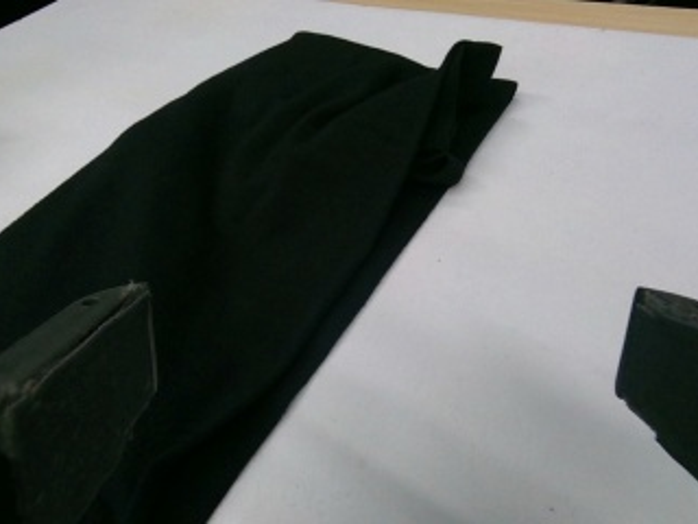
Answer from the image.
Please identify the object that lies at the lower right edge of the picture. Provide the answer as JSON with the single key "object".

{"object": "gripper finger"}

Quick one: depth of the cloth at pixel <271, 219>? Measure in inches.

Approximately 9.6 in

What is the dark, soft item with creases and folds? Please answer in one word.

Cloth

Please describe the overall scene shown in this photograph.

A dark, folded piece of fabric lies on a white surface, extending from the lower left towards the top of the view. Two dark gripper fingers are visible at the left and right edges. A strip of light wood-coloured material can be seen along the upper right edge of the picture.

